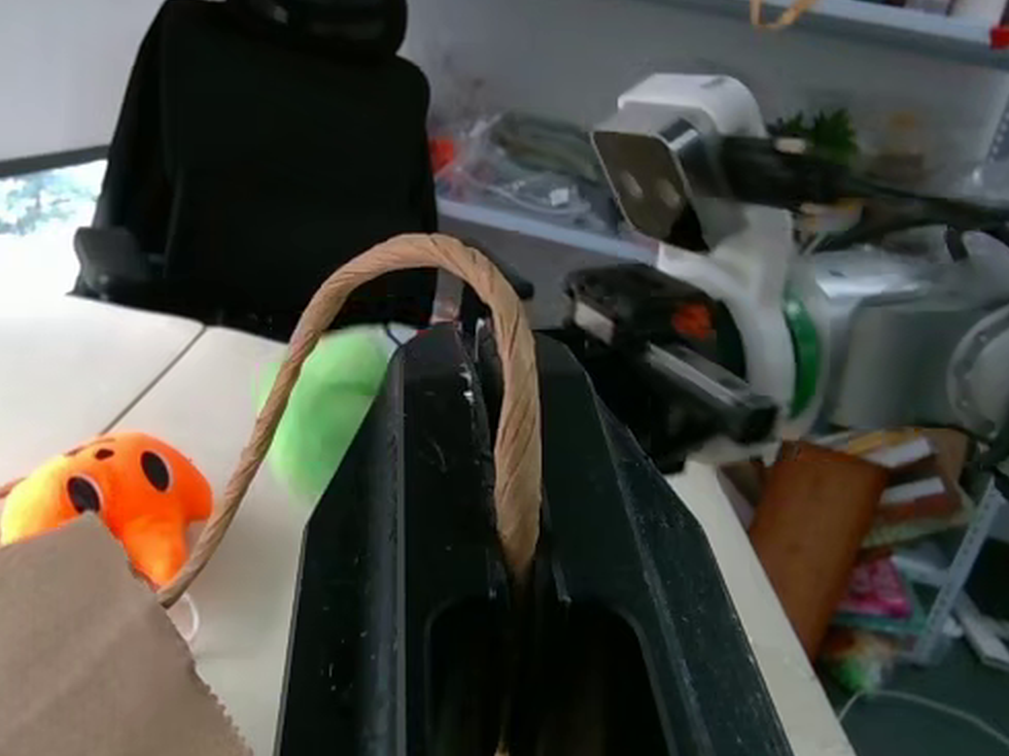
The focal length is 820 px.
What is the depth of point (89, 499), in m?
0.353
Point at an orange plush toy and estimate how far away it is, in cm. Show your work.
Location: (132, 480)
Opposite edges: (27, 476), (191, 522)
Apparent size = sqrt((191 - 27)^2 + (522 - 476)^2) = 170 px
Physical size: about 7.6 cm
Distance = focal length * physical size / apparent size = 820 * 7.6 / 170 = 36.7 cm
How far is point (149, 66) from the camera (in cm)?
122.4
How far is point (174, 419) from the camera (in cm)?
52.7
